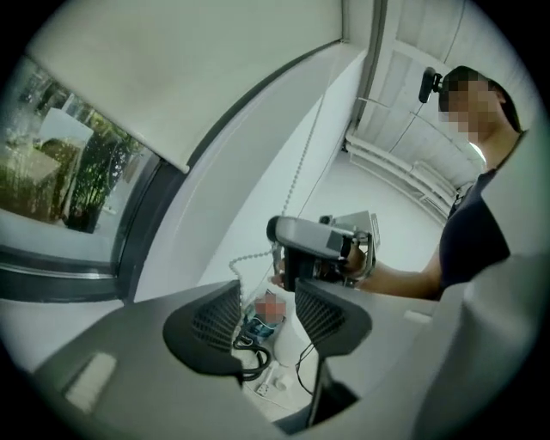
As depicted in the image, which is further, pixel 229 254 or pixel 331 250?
pixel 229 254

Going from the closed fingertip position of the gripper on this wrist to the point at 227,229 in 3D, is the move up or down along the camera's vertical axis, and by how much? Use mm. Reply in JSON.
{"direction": "up", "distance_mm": 29}

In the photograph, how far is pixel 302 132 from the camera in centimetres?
32.9

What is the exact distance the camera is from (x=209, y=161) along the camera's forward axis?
13.03 inches

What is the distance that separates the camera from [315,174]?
79.6 centimetres

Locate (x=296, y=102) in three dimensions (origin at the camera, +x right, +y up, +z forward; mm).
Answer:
(73, 347, 311)

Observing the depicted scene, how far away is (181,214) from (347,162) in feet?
7.292

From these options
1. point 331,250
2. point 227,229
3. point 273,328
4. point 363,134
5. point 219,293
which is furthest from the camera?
point 363,134

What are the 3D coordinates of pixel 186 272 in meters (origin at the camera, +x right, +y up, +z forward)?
(-0.216, -0.140, 0.280)

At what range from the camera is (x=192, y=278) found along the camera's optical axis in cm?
27.2

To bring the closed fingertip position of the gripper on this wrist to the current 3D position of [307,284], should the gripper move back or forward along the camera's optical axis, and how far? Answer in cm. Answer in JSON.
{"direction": "back", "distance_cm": 2.6}

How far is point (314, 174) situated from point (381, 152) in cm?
133.2

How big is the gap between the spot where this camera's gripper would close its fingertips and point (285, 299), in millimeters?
1494

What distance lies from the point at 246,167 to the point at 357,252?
281mm

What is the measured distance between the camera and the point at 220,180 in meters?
0.305

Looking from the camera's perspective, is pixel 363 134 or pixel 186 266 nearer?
pixel 186 266

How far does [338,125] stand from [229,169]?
88.0 cm

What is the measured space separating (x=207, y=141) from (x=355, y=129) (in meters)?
1.930

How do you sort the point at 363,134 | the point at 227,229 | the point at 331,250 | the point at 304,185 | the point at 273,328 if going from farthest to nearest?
the point at 363,134 > the point at 273,328 > the point at 304,185 > the point at 227,229 > the point at 331,250

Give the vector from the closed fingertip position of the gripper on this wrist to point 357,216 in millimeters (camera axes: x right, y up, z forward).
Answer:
(109, 55, 49)

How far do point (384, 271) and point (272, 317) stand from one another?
4.067 feet

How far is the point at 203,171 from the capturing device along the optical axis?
328 millimetres

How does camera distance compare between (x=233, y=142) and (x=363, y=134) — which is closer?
(x=233, y=142)

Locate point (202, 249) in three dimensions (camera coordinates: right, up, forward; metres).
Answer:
(-0.162, -0.075, 0.279)

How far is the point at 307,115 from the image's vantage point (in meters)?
0.295

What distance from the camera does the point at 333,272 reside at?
0.528 feet

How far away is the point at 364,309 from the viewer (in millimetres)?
45
